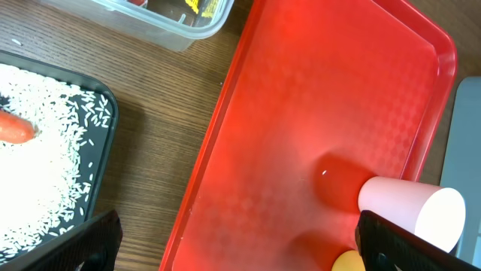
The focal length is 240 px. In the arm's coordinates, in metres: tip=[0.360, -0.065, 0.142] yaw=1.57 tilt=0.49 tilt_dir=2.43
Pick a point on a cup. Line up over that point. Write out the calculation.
Cup: at (423, 207)
Spot straight below the gripper: (188, 155)
Error right in the image: about 0.213 m
Error up in the image: about -0.047 m
Image right, in the arm's axes = (cos(yaw), sin(yaw)) = (cos(1.57), sin(1.57)) = (0.001, 1.000)
Image up, in the arm's axes = (-sin(yaw), cos(yaw)) = (-1.000, 0.001)
Move = error right * image right + error up * image up = 0.213 * (0.001, 1.000) + (-0.047) * (-1.000, 0.001) = (0.047, 0.213) m
Target = tip + move = (0.360, -0.065) + (0.047, 0.213) = (0.407, 0.148) m
Distance to move = sqrt(0.047^2 + 0.213^2) = 0.218 m
Lined up already (within 0.02 m)? 0.218 >= 0.02, so no
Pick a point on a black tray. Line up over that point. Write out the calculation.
Black tray: at (94, 154)
Spot straight below the gripper: (188, 155)
Error right in the image: about -0.081 m
Error up in the image: about 0.006 m
Image right, in the arm's axes = (cos(yaw), sin(yaw)) = (cos(1.57), sin(1.57)) = (0.001, 1.000)
Image up, in the arm's axes = (-sin(yaw), cos(yaw)) = (-1.000, 0.001)
Move = error right * image right + error up * image up = -0.081 * (0.001, 1.000) + 0.006 * (-1.000, 0.001) = (-0.006, -0.081) m
Target = tip + move = (0.360, -0.065) + (-0.006, -0.081) = (0.354, -0.146) m
Distance to move = sqrt((-0.006)^2 + (-0.081)^2) = 0.081 m
Lined up already (within 0.02 m)? 0.081 >= 0.02, so no
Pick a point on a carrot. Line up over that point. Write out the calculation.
Carrot: at (17, 132)
Spot straight below the gripper: (188, 155)
Error right in the image: about -0.126 m
Error up in the image: about 0.027 m
Image right, in the arm's axes = (cos(yaw), sin(yaw)) = (cos(1.57), sin(1.57)) = (0.001, 1.000)
Image up, in the arm's axes = (-sin(yaw), cos(yaw)) = (-1.000, 0.001)
Move = error right * image right + error up * image up = -0.126 * (0.001, 1.000) + 0.027 * (-1.000, 0.001) = (-0.027, -0.126) m
Target = tip + move = (0.360, -0.065) + (-0.027, -0.126) = (0.333, -0.191) m
Distance to move = sqrt((-0.027)^2 + (-0.126)^2) = 0.129 m
Lined up already (within 0.02 m)? 0.129 >= 0.02, so no
